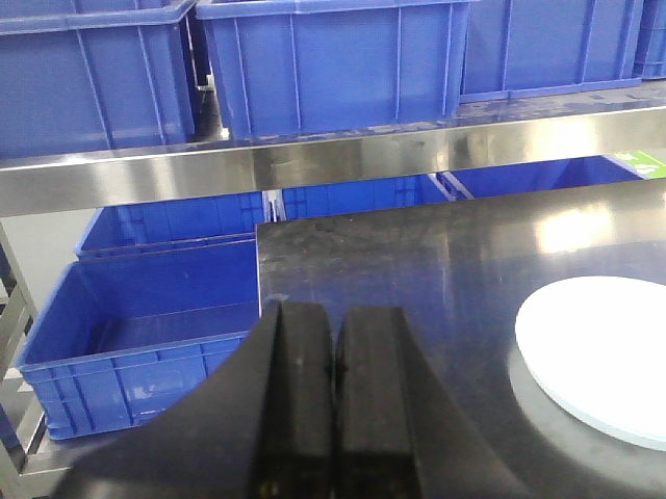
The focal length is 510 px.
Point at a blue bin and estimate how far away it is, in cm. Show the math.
Location: (304, 67)
Opposite edges: (212, 69), (461, 69)
Apparent span = 461 - 212 = 249 px
Actual span ≈ 32.3 cm
Depth = focal length × actual span / apparent span = 510 × 32.3 / 249 = 66.2 cm
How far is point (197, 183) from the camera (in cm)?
63.1
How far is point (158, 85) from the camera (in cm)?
62.0
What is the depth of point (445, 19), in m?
0.65
